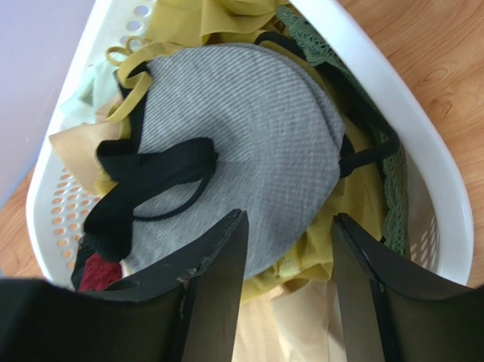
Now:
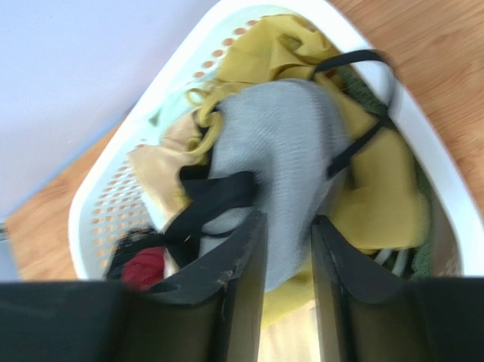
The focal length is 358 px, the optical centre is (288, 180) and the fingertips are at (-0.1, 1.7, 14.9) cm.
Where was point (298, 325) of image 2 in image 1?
[260, 315]
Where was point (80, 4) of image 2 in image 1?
out of view
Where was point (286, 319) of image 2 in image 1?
[248, 310]
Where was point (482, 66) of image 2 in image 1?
out of view
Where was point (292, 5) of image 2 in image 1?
out of view
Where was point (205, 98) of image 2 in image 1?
[128, 56]
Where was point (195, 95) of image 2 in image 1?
[118, 56]
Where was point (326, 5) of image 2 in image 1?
out of view
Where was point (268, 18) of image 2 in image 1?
out of view
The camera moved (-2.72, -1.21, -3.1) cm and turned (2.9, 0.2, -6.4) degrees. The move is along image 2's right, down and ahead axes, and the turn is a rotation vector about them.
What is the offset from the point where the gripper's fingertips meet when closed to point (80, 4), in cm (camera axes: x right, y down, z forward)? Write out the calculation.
Same point in image 1: out of view, so can't triangulate
Depth ≈ 24.3 cm
Right of the camera ≈ -14.3 cm
Down from the camera ≈ -12.1 cm
From the fingertips = (right, down, depth) − fingertips = (-14.3, -12.1, 24.3) − (-0.1, 1.7, 14.9) = (-14.2, -13.8, 9.4) cm
Between the fingers? no
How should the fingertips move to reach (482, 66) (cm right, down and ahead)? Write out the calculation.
Same point in image 1: out of view, so can't triangulate
Depth ≈ 22.2 cm
Right of the camera = (x − centre x) × depth / focal length = (482 − 288) × 22.2 / 358 = 12.0 cm
Down from the camera = (y − centre y) × depth / focal length = (66 − 180) × 22.2 / 358 = -7.1 cm
From the fingertips = (right, down, depth) − fingertips = (12.0, -7.1, 22.2) − (-0.1, 1.7, 14.9) = (12.1, -8.8, 7.3) cm
Between the fingers? no
